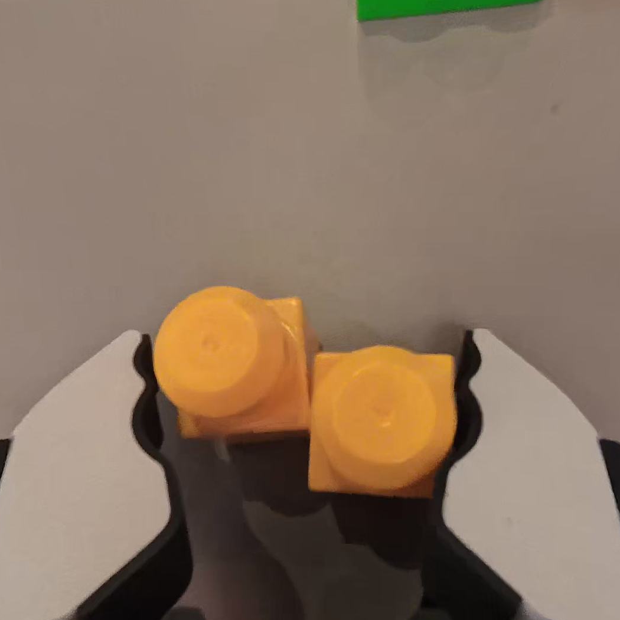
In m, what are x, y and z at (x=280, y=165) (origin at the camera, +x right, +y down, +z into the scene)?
(-0.010, -0.048, 0.171)

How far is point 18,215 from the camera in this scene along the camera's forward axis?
0.585ft

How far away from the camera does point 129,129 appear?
0.602 ft

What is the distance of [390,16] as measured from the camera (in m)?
0.18

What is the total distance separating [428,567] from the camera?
71 millimetres

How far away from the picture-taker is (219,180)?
17.2 cm

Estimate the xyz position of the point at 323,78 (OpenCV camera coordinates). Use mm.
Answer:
(5, -80, 179)

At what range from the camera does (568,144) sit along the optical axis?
15.9cm

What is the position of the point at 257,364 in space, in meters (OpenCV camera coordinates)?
(-0.010, 0.011, 0.089)

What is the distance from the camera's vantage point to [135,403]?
3.71 inches

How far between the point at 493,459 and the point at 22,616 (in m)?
0.07

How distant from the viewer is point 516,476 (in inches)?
3.01

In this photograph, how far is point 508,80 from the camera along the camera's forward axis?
16.9cm
